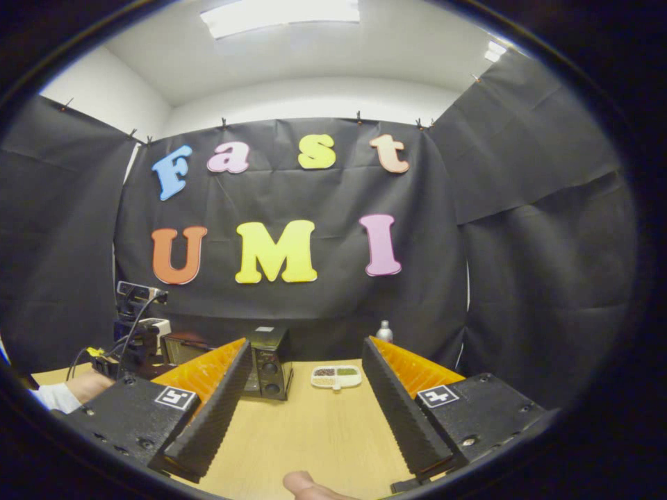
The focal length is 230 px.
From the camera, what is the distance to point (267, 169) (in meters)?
0.96

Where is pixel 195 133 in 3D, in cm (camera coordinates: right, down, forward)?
(-75.5, -77.3, 93.3)

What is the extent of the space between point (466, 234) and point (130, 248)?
1.67 m

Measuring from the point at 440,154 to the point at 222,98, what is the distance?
5.789ft

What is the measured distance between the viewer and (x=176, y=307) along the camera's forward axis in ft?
2.71

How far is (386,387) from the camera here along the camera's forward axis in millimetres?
96

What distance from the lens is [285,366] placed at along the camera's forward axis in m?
0.52

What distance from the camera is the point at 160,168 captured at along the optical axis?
0.86 m

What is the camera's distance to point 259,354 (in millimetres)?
445

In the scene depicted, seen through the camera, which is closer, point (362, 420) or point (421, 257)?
point (362, 420)

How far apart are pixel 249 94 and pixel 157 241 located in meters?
1.53

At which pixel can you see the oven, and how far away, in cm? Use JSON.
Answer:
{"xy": [271, 364], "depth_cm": 44.2}

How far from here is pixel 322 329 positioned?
2.916ft

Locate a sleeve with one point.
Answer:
(55, 397)

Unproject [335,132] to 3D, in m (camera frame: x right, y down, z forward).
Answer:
(0.030, -0.695, 1.030)

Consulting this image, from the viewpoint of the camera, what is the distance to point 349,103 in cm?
133.9

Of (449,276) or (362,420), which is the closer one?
(362,420)

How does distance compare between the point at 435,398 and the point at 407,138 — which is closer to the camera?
the point at 435,398

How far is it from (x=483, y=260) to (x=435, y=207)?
14.40 inches
